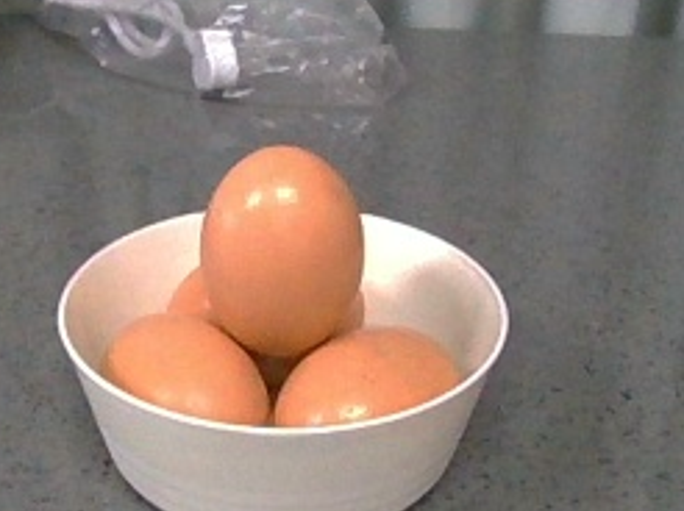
Q: For a 70 mm opening, is the egg located at (282, 237) narrow enough? Answer yes or no.
A: Yes.
Q: What distance is the white bowl located at (251, 481) from the camera at? In millimetres, please. No need to be exact.
A: 263 mm.
Q: how far away is the egg located at (282, 237) from the camera in this shot
In millimetres, please. No need to be exact.
A: 279 mm.
